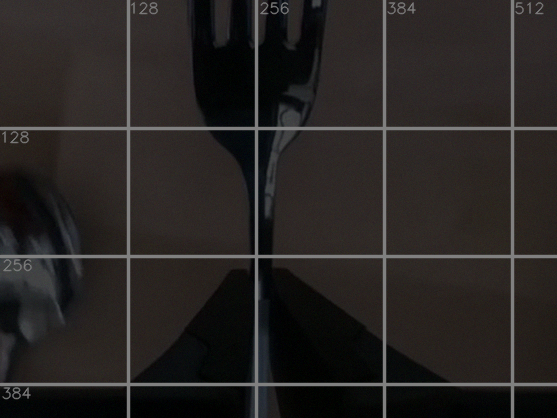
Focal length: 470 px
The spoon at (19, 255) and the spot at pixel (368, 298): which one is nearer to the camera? The closer one is the spoon at (19, 255).
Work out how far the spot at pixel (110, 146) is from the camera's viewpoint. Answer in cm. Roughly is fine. 12 cm or so.
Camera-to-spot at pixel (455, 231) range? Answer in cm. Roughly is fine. It's 14 cm away.
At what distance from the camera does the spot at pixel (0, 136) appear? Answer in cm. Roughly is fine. About 12 cm.
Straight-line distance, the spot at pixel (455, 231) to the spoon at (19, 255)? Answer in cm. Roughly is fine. It comes to 12 cm.
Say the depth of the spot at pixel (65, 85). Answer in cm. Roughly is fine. It's about 12 cm away.
